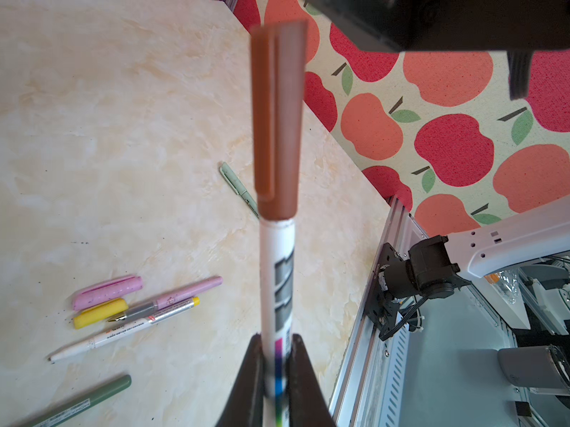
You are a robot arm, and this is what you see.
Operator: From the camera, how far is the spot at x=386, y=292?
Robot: 48.9 cm.
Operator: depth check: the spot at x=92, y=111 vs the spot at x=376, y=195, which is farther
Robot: The spot at x=376, y=195.
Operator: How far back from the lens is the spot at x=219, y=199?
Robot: 36.5 cm.
